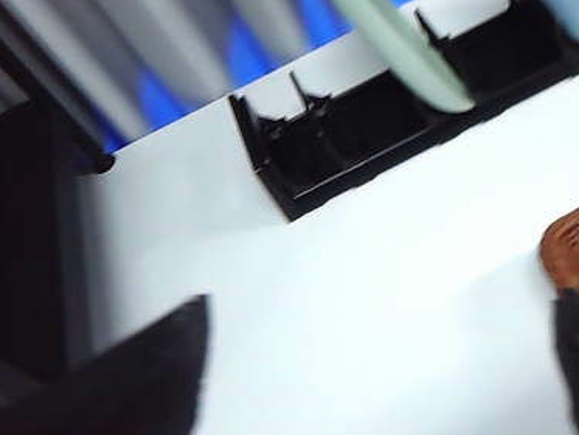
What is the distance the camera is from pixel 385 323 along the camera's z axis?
1.922ft

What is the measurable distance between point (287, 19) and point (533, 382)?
0.502 metres

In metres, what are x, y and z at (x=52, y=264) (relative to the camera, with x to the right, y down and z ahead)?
(-0.193, 0.038, 0.618)

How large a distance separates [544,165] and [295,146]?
0.821 feet

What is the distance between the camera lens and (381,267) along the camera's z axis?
620 mm

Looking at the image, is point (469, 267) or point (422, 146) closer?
point (469, 267)

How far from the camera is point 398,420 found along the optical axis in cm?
53.4

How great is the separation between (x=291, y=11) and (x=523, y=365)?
496 millimetres

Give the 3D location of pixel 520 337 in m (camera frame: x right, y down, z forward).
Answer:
(0.177, 0.093, 0.531)

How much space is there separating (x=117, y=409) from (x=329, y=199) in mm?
597

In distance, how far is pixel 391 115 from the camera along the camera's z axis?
70.0cm

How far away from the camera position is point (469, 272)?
582 mm

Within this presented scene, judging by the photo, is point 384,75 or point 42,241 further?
point 384,75

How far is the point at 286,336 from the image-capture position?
618 millimetres

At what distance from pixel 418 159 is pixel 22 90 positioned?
417 millimetres

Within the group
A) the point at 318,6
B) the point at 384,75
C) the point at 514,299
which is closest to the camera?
the point at 514,299

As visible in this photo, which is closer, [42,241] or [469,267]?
[469,267]

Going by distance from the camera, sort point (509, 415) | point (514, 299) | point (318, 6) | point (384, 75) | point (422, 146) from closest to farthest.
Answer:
point (509, 415)
point (514, 299)
point (422, 146)
point (384, 75)
point (318, 6)

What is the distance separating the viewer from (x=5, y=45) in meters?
0.719

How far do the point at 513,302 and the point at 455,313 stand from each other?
0.154 feet

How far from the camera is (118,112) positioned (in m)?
0.829

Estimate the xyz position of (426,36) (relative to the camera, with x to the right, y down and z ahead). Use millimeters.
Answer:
(143, -191, 723)

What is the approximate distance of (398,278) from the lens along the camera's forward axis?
60.6 cm
